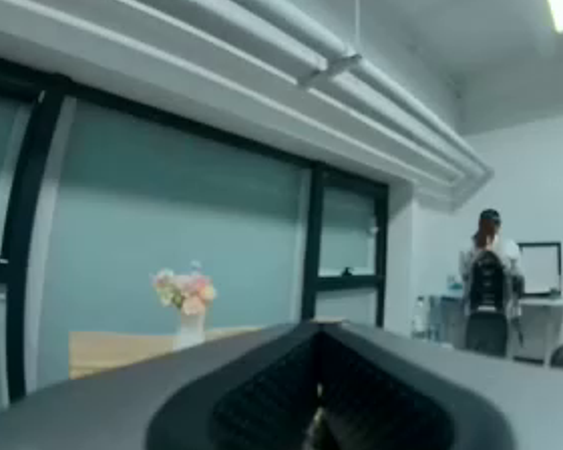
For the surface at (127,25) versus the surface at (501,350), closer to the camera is the surface at (127,25).
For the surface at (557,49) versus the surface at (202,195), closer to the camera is the surface at (202,195).
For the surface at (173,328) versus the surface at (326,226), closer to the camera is the surface at (173,328).
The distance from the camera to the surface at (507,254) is 2.03 m.
